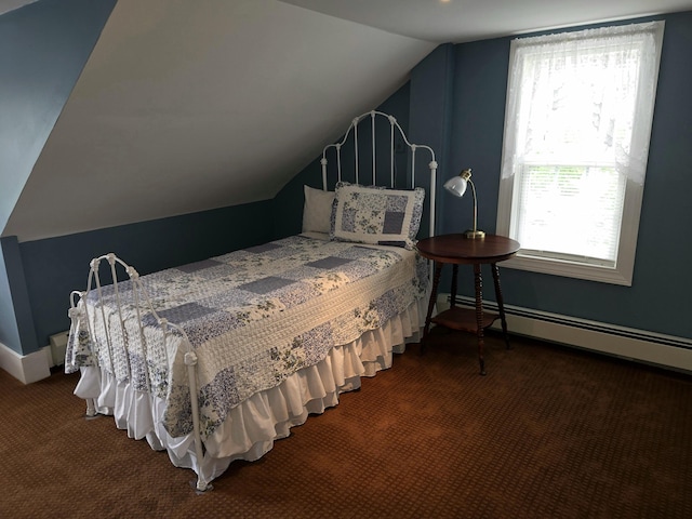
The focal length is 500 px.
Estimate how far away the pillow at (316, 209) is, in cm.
371.3
